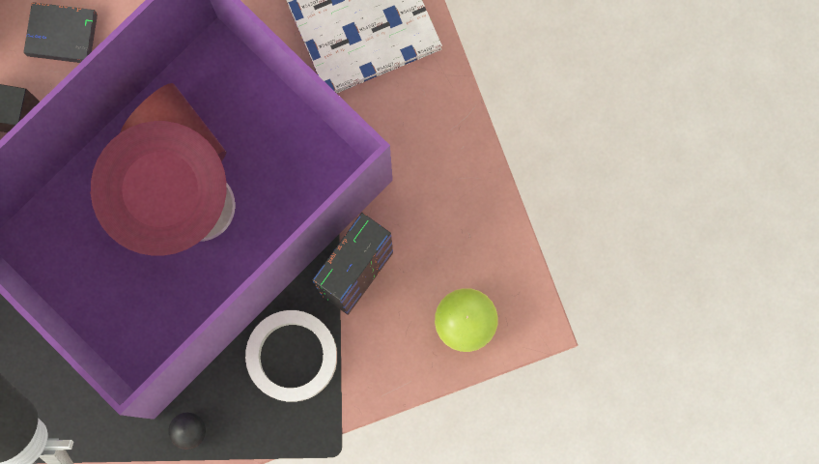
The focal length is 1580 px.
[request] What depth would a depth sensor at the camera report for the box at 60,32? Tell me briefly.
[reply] The box at 60,32 sits 190 cm from the camera.
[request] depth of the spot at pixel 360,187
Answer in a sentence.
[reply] The photo places the spot at pixel 360,187 at a depth of 174 cm.
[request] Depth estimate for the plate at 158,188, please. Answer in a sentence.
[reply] Relative to the camera, the plate at 158,188 sits at a depth of 180 cm.
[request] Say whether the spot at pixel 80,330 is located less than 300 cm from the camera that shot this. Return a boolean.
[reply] True
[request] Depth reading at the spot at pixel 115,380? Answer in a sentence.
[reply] The spot at pixel 115,380 lies at roughly 179 cm from the camera.
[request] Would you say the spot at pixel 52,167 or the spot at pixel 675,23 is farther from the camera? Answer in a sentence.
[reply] Between the spot at pixel 52,167 and the spot at pixel 675,23, the greater distance from the camera belongs to the spot at pixel 675,23.
